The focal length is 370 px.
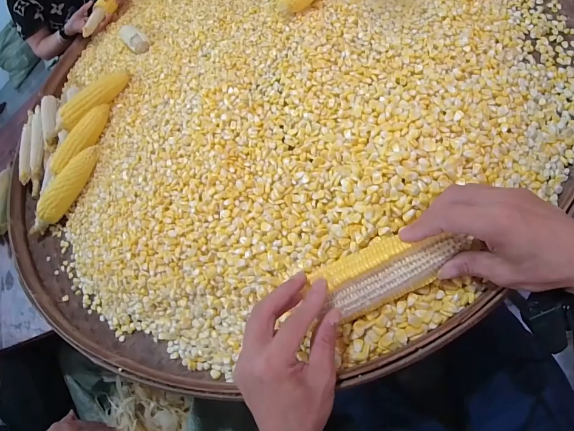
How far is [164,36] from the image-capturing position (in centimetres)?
72.9

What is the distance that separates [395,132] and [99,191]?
51.4 cm

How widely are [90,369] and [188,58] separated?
0.774 meters

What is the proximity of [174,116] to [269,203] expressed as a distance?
25.7cm

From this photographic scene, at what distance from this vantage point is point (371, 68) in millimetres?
489

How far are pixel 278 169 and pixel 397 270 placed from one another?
221 mm

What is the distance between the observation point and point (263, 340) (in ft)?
1.012

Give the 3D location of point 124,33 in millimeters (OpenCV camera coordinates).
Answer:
(-410, -427, 772)

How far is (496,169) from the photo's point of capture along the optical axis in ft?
1.172

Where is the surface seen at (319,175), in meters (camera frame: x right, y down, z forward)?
(0.040, -0.048, 0.449)

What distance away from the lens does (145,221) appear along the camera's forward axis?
52.8 cm

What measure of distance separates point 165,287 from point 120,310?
107mm

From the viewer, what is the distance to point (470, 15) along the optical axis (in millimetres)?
441

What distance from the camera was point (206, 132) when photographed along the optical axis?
0.546 m

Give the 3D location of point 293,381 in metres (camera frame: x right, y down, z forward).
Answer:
(0.003, 0.135, 0.282)

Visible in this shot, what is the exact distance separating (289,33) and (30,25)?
39.03 inches

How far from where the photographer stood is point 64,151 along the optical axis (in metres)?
0.666

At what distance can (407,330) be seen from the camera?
1.086ft
